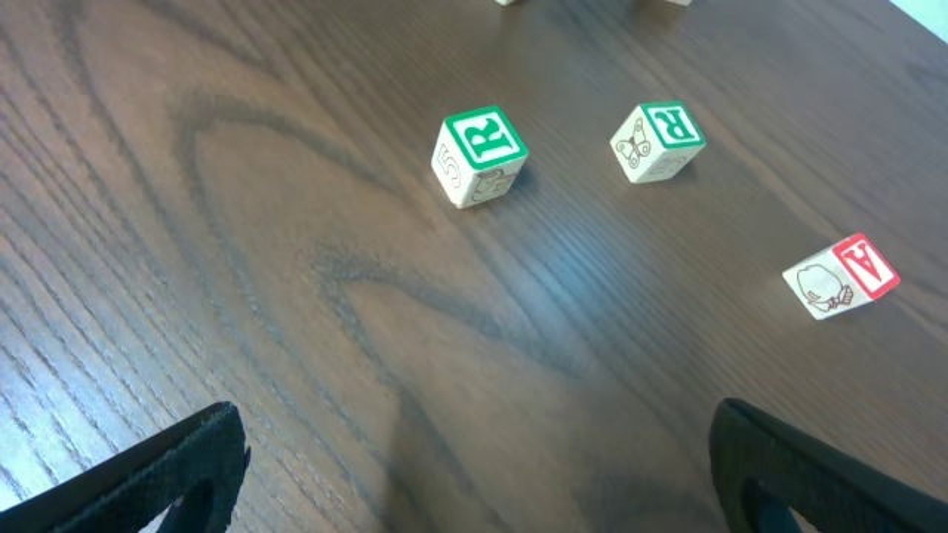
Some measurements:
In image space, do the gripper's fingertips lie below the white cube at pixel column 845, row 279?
yes

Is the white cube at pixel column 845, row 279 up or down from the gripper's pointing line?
down

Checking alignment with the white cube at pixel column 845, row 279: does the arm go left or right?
right

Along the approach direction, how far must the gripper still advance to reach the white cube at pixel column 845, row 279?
5.3 inches

